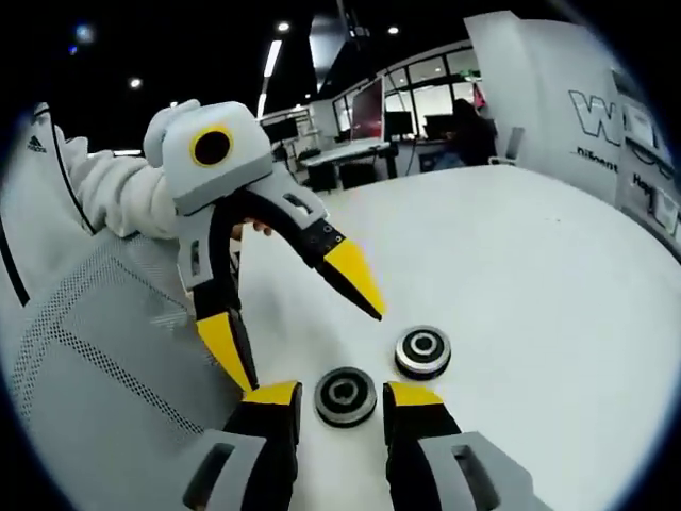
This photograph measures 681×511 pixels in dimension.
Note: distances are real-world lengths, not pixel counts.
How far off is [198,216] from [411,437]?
0.167m

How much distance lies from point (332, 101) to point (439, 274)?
5.616 metres

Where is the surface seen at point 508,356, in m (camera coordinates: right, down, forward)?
(0.137, 0.070, 0.140)

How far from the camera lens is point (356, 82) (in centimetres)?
347.6

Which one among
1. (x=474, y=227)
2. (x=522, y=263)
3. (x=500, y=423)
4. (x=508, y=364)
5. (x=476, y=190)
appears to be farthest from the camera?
(x=476, y=190)

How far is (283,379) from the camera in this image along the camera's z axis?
167 mm

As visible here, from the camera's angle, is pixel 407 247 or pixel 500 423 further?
pixel 407 247

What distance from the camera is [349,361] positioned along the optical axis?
0.173 metres

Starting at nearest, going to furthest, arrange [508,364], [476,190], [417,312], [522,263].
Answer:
[508,364] < [417,312] < [522,263] < [476,190]

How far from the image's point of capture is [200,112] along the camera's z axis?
9.2 cm

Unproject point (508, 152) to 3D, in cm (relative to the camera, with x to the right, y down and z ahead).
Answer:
(154.1, -110.5, 146.3)

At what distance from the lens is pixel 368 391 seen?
0.430 feet

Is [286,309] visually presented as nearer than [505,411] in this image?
No

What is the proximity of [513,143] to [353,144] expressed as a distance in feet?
5.733

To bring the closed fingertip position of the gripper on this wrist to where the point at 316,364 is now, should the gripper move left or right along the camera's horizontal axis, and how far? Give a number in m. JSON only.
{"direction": "left", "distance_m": 0.026}

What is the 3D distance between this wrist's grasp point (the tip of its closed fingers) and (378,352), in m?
0.056

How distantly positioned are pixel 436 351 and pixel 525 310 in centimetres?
12.1

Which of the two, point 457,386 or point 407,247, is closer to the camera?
point 457,386

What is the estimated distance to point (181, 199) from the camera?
0.360ft

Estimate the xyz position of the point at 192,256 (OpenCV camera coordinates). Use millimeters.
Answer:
(-95, -10, 119)

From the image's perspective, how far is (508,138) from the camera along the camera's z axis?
1416mm

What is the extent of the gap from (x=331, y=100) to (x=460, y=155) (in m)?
4.108

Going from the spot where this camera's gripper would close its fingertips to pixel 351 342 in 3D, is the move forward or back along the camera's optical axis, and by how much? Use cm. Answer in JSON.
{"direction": "forward", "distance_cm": 6.4}

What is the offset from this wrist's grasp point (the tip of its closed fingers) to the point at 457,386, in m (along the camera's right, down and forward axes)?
(0.079, 0.023, 0.009)

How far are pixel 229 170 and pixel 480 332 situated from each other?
22.9 cm

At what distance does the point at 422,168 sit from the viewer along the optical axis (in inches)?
72.55

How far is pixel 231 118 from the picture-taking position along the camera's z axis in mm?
97
